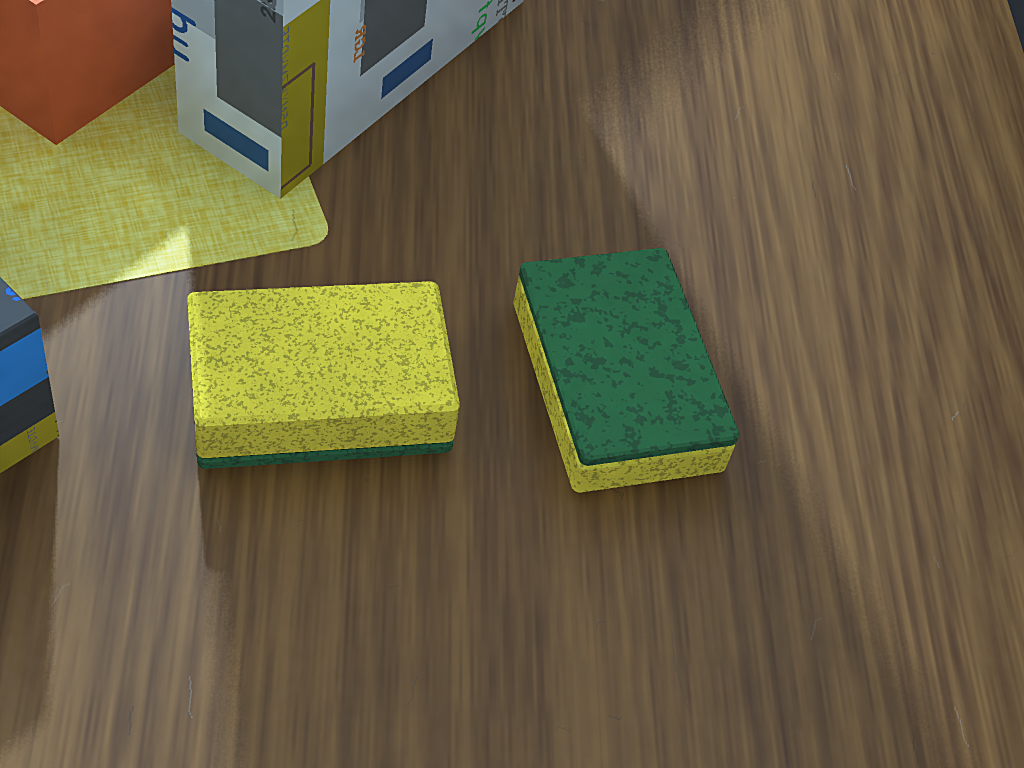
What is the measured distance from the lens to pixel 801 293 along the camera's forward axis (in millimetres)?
671

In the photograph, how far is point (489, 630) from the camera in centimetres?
55.7

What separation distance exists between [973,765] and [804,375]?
17.0 centimetres

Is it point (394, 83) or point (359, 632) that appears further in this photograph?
point (394, 83)

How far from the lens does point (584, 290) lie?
0.623 metres

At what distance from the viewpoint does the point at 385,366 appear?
0.583m

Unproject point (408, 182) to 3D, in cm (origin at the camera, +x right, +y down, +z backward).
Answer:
(-4.4, -8.6, -68.1)

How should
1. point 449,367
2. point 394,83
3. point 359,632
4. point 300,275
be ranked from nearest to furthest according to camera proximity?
point 359,632
point 449,367
point 300,275
point 394,83

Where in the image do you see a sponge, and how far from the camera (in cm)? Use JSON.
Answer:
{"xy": [320, 374], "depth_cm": 57.7}

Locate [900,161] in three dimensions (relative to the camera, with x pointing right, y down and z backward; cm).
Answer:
(17.7, -10.2, -72.7)

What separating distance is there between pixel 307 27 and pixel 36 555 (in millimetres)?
220

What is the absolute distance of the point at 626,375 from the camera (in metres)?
0.601

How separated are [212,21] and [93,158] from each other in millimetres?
90

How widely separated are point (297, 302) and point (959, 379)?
10.69 inches

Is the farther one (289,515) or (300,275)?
(300,275)

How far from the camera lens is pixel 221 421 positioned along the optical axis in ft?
1.838

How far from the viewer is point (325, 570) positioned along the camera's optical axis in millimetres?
563

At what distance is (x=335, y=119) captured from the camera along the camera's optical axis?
66.6cm
